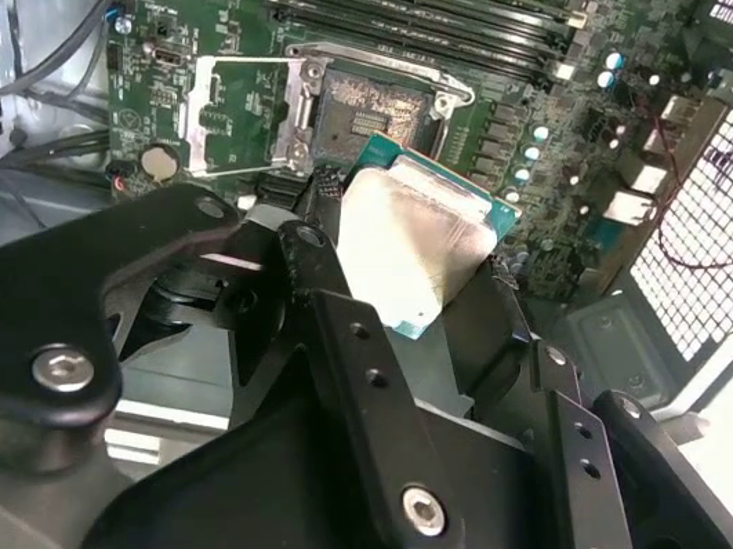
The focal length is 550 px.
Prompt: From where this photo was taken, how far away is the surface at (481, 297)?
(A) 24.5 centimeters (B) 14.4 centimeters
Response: (B) 14.4 centimeters

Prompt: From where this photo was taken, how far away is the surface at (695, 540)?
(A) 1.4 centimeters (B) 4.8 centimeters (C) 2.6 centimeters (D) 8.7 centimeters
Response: (D) 8.7 centimeters

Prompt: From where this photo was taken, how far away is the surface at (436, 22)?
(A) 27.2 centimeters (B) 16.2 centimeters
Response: (A) 27.2 centimeters

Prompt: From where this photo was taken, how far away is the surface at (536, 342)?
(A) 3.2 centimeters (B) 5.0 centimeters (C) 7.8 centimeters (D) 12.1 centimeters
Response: (D) 12.1 centimeters

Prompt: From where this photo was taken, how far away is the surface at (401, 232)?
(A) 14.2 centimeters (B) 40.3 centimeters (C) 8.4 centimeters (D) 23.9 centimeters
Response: (A) 14.2 centimeters

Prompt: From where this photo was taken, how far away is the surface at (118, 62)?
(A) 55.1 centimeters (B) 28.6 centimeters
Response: (B) 28.6 centimeters

